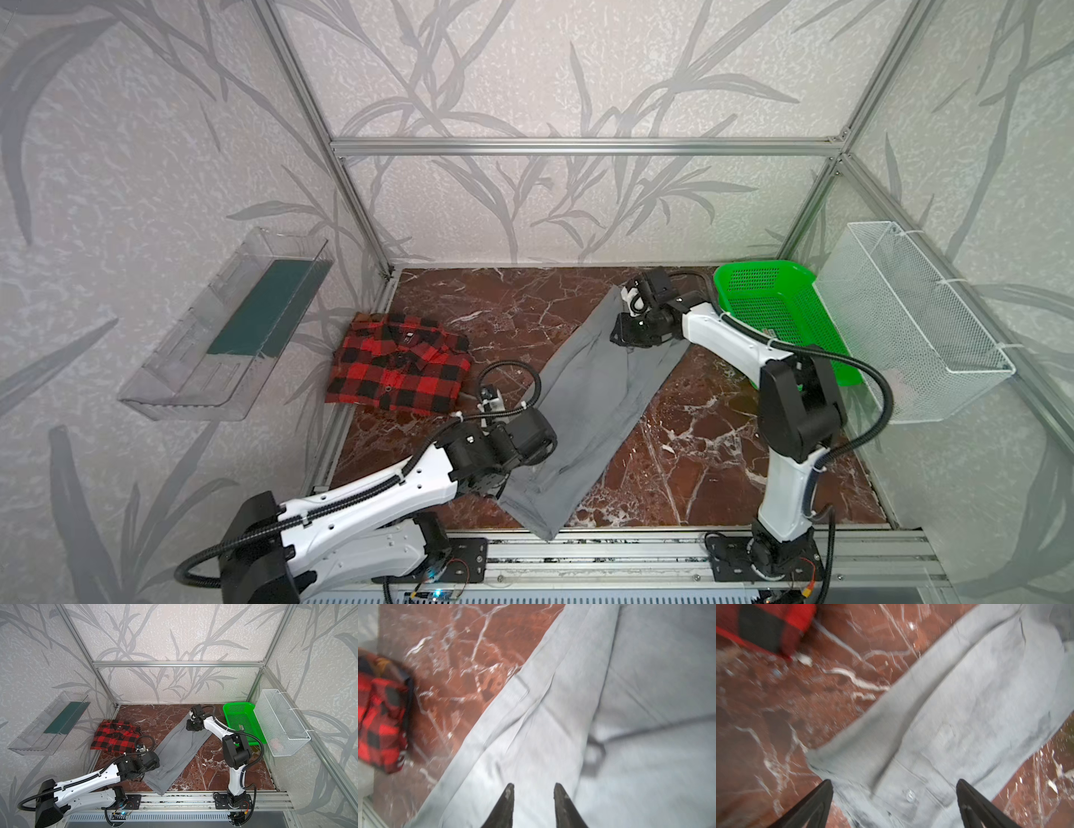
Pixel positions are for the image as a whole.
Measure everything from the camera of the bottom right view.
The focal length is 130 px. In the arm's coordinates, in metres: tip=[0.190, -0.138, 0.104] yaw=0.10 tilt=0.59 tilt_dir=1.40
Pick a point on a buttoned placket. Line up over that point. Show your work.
Buttoned placket: at (909, 794)
Spot straight below the gripper: (881, 758)
Gap right in the picture ≈ 0.043 m
Gap up in the picture ≈ -0.054 m
Picture right, in the arm's axes = (cos(yaw), sin(yaw)) = (cos(0.10), sin(0.10)) = (0.995, 0.100)
Picture up, in the arm's axes = (-sin(yaw), cos(yaw)) = (-0.100, 0.995)
Move = gap right × picture right + gap up × picture up = 0.043 × (0.995, 0.100) + (-0.054) × (-0.100, 0.995) = (0.048, -0.049) m
New position = tip + move = (0.190, -0.138) + (0.048, -0.049) = (0.238, -0.187) m
Length of the move = √(0.048² + (-0.049)²) = 0.069 m
Lined up already (within 0.02 m)? 0.069 ≥ 0.02, so no
